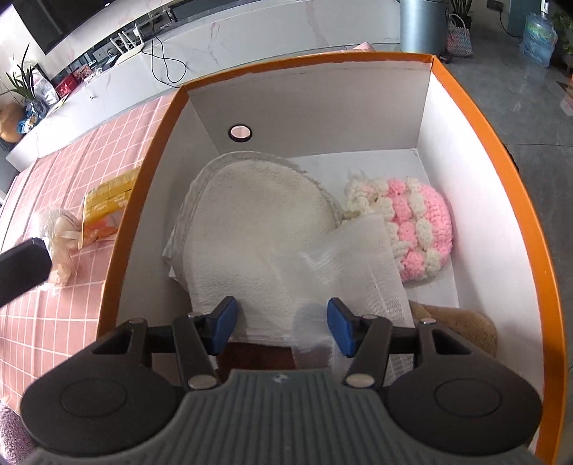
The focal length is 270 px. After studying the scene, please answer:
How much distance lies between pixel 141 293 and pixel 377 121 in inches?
9.11

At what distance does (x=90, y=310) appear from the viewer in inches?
9.84

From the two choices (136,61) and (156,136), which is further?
(136,61)

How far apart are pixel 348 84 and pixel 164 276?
0.195 m

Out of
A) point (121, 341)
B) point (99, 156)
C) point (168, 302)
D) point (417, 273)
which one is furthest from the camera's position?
point (99, 156)

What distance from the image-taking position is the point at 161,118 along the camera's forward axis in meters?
0.386

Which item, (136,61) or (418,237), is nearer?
(418,237)

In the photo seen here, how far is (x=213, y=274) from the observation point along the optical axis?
138 millimetres

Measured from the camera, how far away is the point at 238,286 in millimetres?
135

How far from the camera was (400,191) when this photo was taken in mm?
201

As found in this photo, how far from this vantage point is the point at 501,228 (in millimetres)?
118

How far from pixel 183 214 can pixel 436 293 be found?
0.197 m

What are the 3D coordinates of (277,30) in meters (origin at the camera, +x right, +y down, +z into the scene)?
(-0.031, -1.066, 1.045)

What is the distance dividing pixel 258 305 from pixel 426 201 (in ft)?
0.511

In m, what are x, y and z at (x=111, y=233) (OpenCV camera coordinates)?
(-0.212, -0.010, 0.283)

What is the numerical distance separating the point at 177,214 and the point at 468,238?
0.205 meters

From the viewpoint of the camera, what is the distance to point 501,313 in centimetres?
12.0

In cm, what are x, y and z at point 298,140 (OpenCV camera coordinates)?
(1.4, -9.6, 24.0)

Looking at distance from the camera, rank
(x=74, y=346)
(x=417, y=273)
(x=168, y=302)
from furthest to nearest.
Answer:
(x=74, y=346)
(x=417, y=273)
(x=168, y=302)

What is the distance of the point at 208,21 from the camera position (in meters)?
0.990

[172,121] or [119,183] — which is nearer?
[172,121]

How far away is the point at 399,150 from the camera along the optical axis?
0.249 metres

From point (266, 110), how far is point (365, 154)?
0.110 meters
